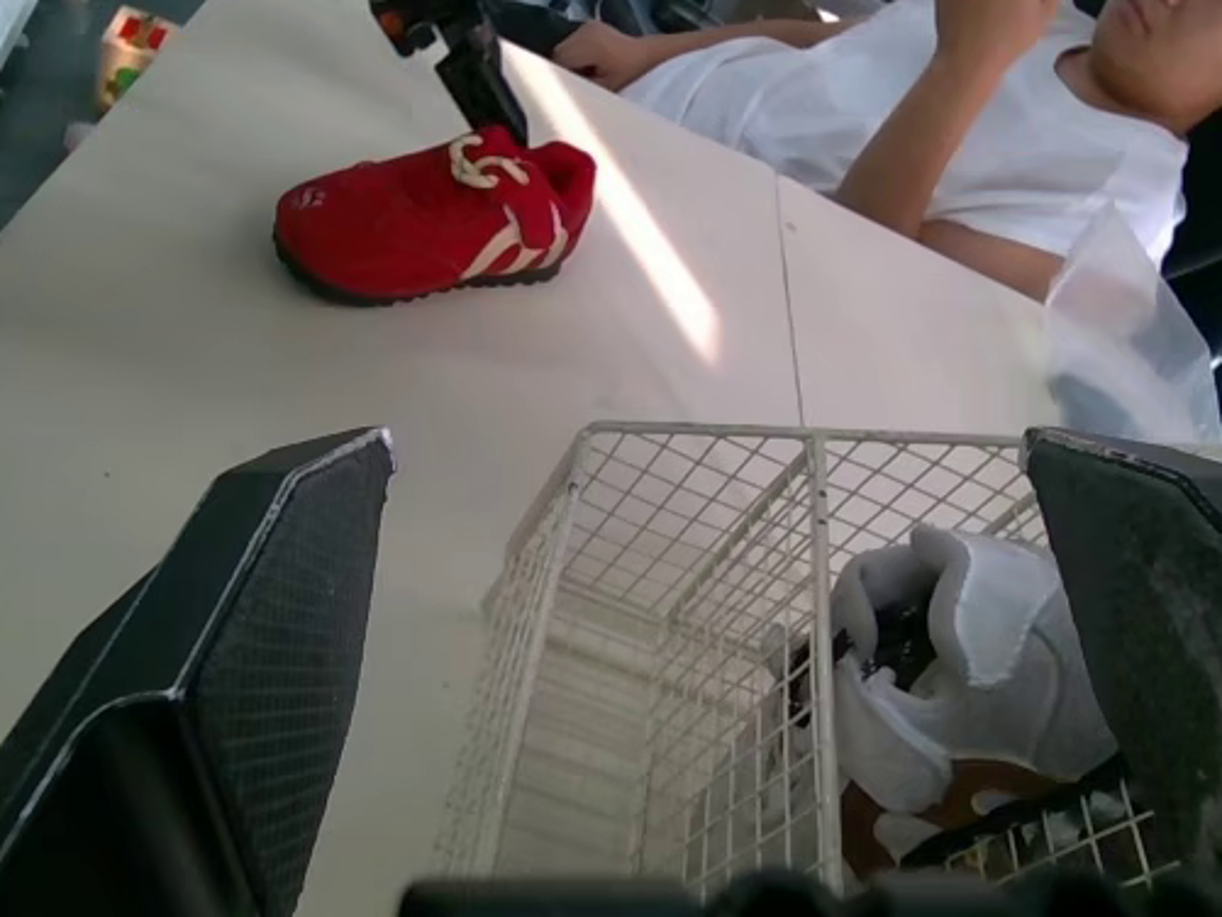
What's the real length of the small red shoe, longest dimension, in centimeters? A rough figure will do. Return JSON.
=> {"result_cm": 15}
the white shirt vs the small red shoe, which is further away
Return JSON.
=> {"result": "white shirt"}
